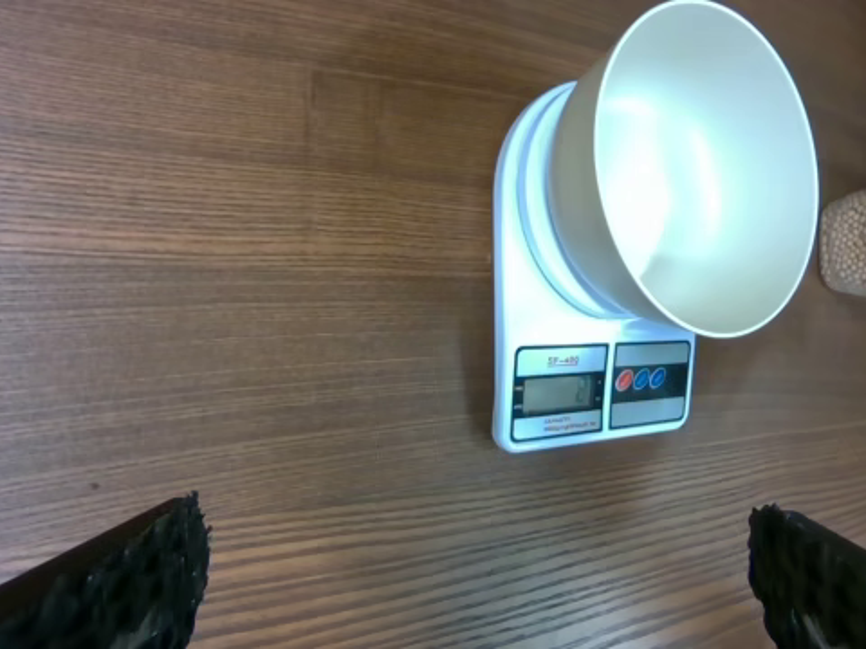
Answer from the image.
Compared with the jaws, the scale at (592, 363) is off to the right.
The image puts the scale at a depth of 35.2 cm.
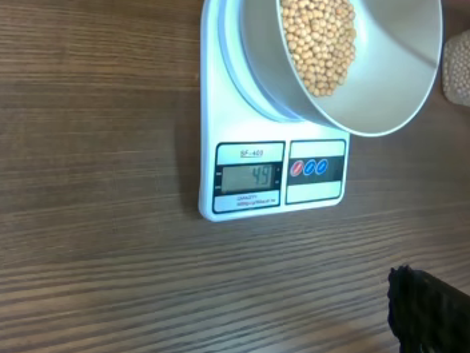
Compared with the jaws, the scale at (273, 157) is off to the right.
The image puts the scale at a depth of 35.1 cm.
